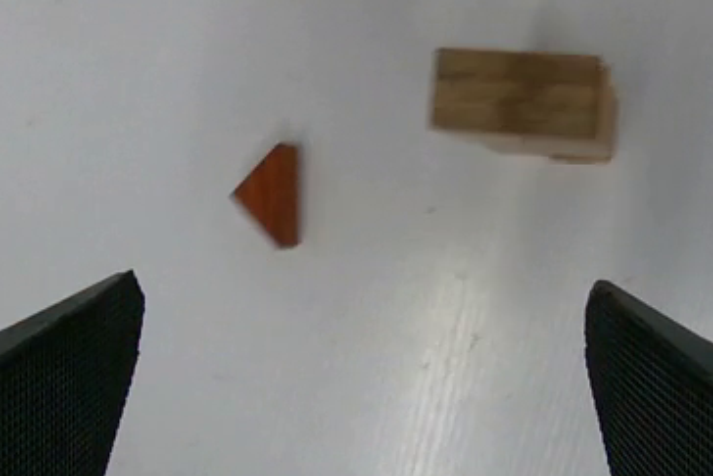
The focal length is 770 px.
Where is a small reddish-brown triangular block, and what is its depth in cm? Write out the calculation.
Location: (267, 190)
Edge pixels: (234, 195), (298, 195)
Apparent span = 298 - 234 = 64 px
Actual span: about 3.7 cm
Distance from the camera = focal length * actual span / apparent span = 770 * 3.7 / 64 = 44.5 cm
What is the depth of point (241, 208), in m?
0.451
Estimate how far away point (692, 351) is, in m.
0.105
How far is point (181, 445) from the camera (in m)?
0.461
